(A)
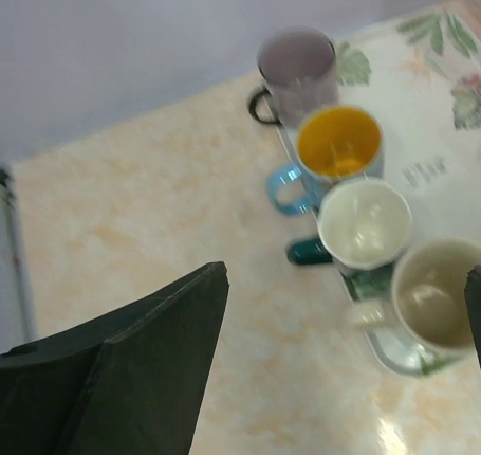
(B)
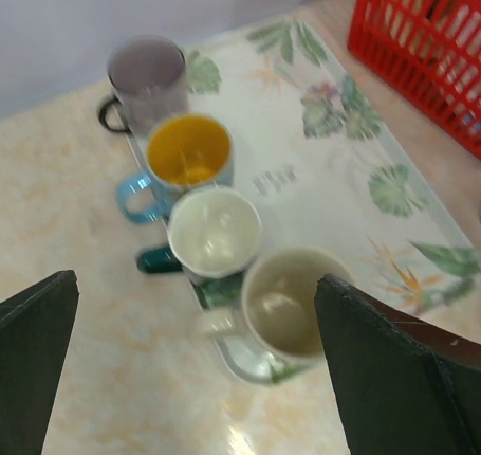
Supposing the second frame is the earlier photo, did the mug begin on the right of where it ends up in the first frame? no
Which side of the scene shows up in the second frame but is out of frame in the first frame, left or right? right
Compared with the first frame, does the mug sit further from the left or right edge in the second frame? right
